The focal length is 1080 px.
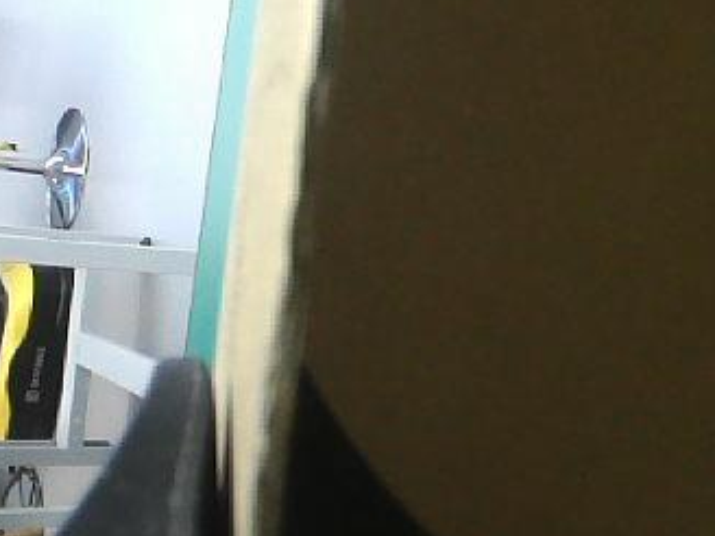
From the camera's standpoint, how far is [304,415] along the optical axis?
10.1 cm

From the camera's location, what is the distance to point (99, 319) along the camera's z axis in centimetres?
307.4

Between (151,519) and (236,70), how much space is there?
53.6 centimetres

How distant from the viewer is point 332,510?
87 millimetres

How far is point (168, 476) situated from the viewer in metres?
0.091

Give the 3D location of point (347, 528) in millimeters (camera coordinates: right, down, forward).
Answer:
(-1, 19, 84)

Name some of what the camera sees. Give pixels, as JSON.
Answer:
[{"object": "board", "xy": [620, 120]}]

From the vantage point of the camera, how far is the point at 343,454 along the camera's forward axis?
0.315 feet

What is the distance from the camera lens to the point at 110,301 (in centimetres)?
302.3

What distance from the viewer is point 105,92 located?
3.244 metres

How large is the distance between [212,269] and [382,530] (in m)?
0.540

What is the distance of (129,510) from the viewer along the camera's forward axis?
8.6cm

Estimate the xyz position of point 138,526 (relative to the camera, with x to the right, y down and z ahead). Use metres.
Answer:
(-0.017, 0.020, 0.084)
